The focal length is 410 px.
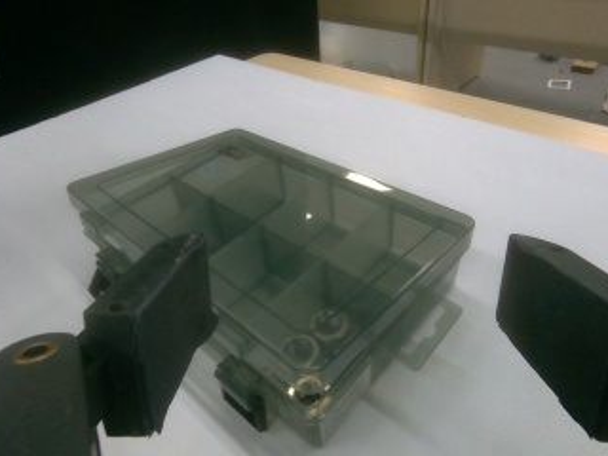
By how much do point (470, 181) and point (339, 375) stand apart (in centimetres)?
22.0

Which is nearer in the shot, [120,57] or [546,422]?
[546,422]

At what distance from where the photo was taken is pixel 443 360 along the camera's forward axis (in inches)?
8.21

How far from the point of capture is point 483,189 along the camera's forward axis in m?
0.311

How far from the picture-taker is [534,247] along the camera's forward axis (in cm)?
8.9

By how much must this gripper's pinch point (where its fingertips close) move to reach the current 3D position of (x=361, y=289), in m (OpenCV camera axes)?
(0.016, 0.023, 0.085)

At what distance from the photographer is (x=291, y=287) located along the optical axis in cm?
19.7

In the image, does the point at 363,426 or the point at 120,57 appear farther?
the point at 120,57

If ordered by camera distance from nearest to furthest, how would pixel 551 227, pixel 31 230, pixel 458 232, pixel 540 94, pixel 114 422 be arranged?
pixel 114 422 < pixel 458 232 < pixel 551 227 < pixel 31 230 < pixel 540 94

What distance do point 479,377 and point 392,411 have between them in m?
0.048

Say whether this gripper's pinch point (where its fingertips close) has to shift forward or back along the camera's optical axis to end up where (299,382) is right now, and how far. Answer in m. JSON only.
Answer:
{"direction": "forward", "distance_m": 0.044}

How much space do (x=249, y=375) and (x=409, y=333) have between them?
0.232ft

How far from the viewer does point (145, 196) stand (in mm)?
285

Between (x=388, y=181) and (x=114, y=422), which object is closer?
(x=114, y=422)

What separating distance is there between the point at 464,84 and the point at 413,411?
2.132 m

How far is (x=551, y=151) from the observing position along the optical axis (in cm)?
34.2

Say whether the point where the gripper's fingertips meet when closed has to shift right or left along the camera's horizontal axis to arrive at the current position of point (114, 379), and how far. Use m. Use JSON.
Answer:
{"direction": "left", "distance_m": 0.043}

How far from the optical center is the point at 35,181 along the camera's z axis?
382mm

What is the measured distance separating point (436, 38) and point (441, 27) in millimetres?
52

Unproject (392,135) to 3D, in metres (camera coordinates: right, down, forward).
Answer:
(0.084, -0.087, 0.387)

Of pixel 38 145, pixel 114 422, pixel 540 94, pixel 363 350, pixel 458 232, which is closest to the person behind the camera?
pixel 114 422

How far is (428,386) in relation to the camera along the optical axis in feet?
0.650

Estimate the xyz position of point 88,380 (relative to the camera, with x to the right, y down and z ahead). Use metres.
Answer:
(-0.032, 0.023, 0.063)

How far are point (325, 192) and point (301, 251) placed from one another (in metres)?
0.062

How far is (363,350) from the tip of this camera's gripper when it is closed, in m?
0.073

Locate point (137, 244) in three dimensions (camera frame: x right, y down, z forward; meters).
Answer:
(-0.093, 0.009, 0.234)

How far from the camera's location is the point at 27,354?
0.062m
